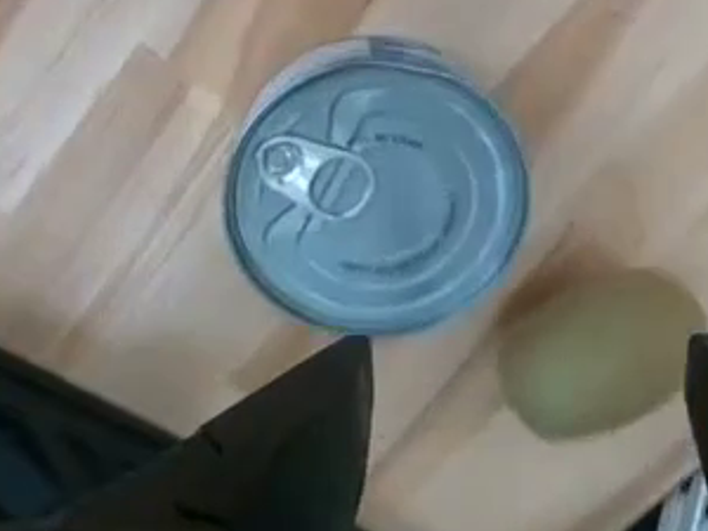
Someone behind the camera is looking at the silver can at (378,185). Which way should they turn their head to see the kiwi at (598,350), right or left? right
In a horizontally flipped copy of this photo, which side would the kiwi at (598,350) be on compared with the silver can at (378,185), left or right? left
